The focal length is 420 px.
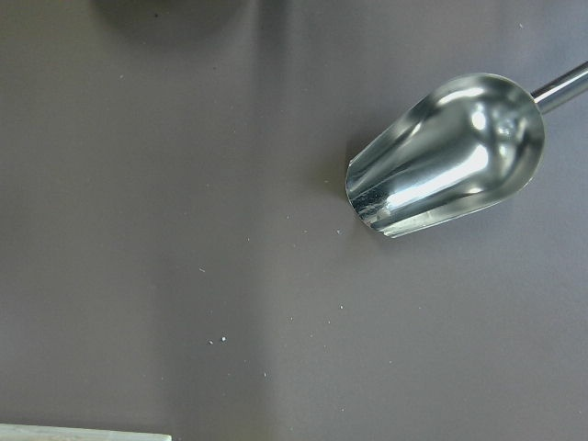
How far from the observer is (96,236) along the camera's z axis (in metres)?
0.356

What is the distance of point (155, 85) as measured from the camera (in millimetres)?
352

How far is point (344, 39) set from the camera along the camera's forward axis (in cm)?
34.8

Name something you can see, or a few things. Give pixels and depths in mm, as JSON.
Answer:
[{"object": "metal scoop", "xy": [446, 157], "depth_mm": 323}]

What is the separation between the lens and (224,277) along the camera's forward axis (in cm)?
35.5

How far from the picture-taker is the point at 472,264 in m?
0.350

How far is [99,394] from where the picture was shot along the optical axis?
1.179ft

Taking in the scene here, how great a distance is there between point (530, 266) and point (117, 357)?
0.352m

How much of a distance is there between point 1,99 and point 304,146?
25.8 centimetres

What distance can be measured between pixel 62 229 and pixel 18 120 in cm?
9.8

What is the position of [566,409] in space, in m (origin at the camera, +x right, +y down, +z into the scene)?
(0.225, 0.158, 0.351)

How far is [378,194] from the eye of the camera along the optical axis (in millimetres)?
336

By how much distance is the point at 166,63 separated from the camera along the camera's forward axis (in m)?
0.352

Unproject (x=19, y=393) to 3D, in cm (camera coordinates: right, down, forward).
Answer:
(-23.5, 14.9, 36.1)

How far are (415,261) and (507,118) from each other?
12.9cm
